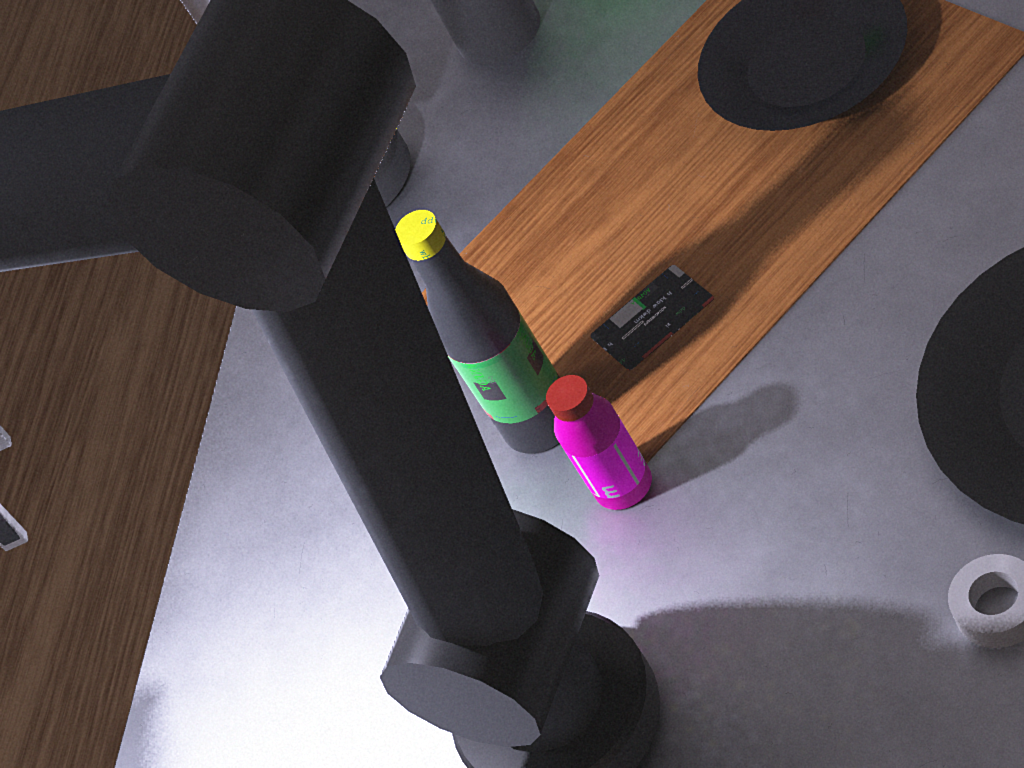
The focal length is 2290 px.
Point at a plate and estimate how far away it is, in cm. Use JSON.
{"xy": [798, 59], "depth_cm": 182.7}
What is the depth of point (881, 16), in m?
1.81
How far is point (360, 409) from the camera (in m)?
1.18
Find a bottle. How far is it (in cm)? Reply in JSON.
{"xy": [598, 444], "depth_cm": 157.7}
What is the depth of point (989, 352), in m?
1.59
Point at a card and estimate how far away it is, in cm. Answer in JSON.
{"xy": [651, 317], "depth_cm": 173.0}
